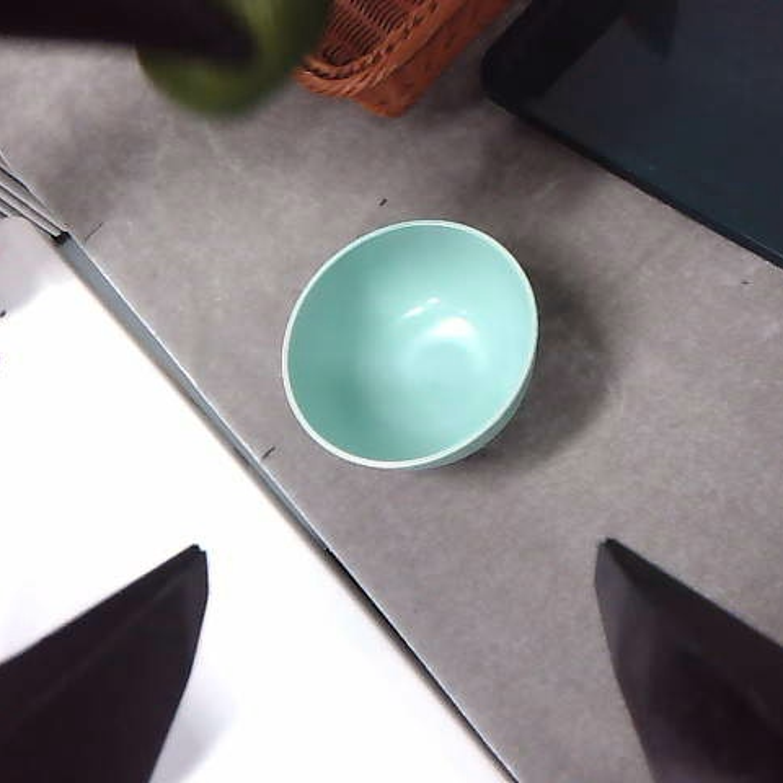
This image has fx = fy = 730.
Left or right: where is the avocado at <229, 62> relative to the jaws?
left
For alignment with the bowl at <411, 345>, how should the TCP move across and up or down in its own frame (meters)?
right by 0.005 metres, down by 0.044 metres
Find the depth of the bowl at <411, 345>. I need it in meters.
0.380 metres
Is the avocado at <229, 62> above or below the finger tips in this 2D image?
above
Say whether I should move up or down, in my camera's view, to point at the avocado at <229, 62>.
up
